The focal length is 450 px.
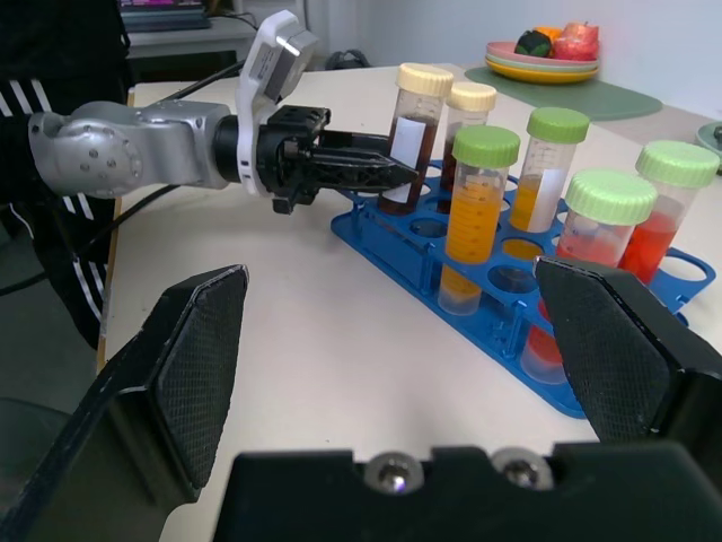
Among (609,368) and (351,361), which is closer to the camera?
(609,368)

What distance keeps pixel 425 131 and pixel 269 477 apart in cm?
26.3

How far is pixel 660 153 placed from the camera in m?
0.218

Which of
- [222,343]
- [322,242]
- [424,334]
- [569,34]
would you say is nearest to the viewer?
[222,343]

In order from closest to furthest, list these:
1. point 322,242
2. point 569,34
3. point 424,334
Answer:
point 424,334 < point 322,242 < point 569,34

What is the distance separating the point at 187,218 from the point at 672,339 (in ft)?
1.227

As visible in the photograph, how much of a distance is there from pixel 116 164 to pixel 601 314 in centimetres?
29.6

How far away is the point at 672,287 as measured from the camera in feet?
0.807

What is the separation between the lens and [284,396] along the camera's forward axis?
0.771 ft

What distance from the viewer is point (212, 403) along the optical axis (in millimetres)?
77

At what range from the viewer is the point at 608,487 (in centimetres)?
4.5

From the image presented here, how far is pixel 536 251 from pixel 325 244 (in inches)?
6.20

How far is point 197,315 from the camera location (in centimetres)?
7.5

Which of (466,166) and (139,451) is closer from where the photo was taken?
(139,451)

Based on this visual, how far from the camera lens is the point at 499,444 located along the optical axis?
215mm

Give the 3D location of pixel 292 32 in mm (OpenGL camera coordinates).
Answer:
(-37, 136, -253)

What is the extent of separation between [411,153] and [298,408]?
0.171 meters

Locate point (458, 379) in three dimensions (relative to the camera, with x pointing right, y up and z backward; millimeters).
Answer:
(56, -62, -248)

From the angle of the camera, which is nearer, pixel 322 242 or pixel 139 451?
pixel 139 451

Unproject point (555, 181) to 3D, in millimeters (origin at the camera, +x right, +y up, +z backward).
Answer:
(117, 52, -263)

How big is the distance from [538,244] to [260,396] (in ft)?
0.615

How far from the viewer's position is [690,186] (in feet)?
0.678

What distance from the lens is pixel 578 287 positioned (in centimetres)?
8.6
